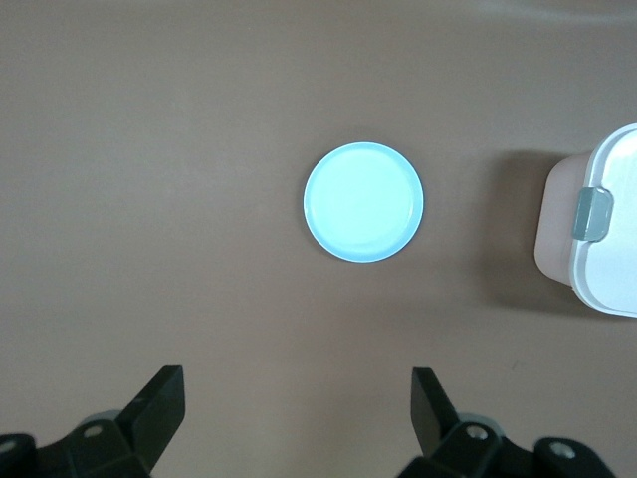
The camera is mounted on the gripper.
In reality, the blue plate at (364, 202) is 7 in wide.
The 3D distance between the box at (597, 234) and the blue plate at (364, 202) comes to 12 in.
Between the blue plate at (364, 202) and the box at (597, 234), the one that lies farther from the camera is the blue plate.
